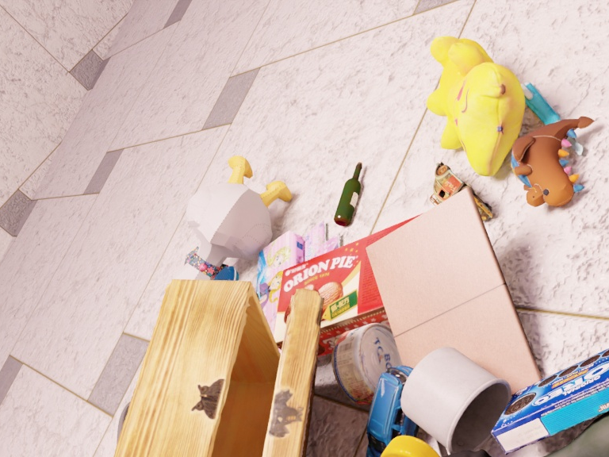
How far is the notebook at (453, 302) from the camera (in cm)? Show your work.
Opposite edges: (442, 202), (514, 392)
Real size ≈ 20.9 cm
Apparent size = √((514 - 442)² + (392 - 202)²) = 203 px
Focal length ≈ 730 px
Distance from the camera = focal length × real size / apparent size = 730 × 20.9 / 203 = 75.2 cm
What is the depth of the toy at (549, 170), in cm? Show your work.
Opposite edges: (559, 120), (558, 207)
Real size ≈ 9.2 cm
Apparent size = √((559 - 558)² + (207 - 120)²) = 87 px
Distance from the camera = focal length × real size / apparent size = 730 × 9.2 / 87 = 77.2 cm
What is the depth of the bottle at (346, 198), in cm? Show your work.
Opposite edges: (361, 162), (340, 226)
Real size ≈ 9.7 cm
Apparent size = √((361 - 340)² + (226 - 162)²) = 67 px
Distance from the camera = focal length × real size / apparent size = 730 × 9.7 / 67 = 105.7 cm
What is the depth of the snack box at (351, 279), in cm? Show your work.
Opposite edges: (276, 341), (412, 219)
Real size ≈ 22.1 cm
Apparent size = √((412 - 276)² + (341 - 219)²) = 183 px
Distance from the camera = focal length × real size / apparent size = 730 × 22.1 / 183 = 88.2 cm
